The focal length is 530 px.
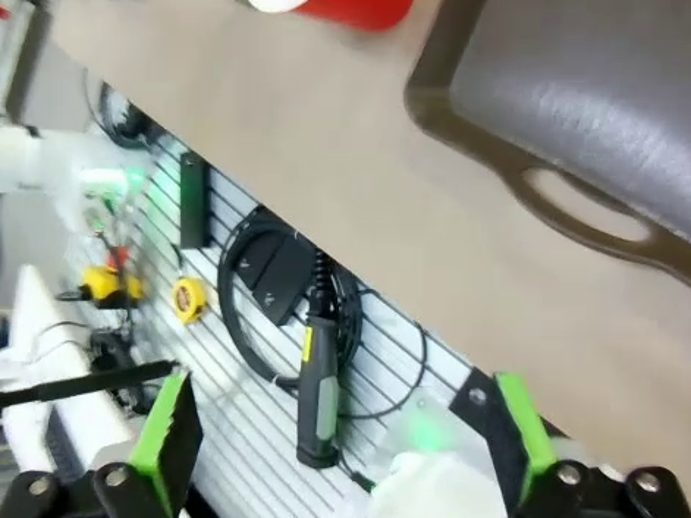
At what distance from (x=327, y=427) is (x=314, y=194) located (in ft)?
0.908

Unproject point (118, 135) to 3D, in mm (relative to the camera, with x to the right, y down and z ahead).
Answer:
(-394, -211, 846)

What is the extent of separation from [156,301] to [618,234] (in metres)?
0.730

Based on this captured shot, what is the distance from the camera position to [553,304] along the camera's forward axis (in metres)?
0.319

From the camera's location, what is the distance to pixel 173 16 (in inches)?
22.49

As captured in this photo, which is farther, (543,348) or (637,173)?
(543,348)

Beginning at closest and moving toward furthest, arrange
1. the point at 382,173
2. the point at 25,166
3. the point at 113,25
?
the point at 382,173, the point at 113,25, the point at 25,166

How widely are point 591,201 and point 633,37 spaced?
4.21 inches

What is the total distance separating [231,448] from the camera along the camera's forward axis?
2.407ft

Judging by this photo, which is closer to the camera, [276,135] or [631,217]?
[631,217]

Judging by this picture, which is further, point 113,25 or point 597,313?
point 113,25

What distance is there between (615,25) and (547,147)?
3.60 inches

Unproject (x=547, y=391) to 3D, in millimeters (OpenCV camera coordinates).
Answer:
(131, 86, 320)

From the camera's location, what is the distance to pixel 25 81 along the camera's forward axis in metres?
3.230

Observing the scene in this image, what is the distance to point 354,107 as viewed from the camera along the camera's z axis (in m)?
0.409

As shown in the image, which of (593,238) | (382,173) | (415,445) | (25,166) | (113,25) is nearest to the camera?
(593,238)

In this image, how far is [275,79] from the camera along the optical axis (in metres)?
0.462

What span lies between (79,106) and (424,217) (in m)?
2.792

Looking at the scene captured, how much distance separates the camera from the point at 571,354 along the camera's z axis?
31.1cm

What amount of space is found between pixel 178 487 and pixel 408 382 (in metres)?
0.468

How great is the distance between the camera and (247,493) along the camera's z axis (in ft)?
2.341

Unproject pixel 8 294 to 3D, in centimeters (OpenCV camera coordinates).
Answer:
(-255.0, 29.4, 346.4)

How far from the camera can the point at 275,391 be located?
67.3 centimetres
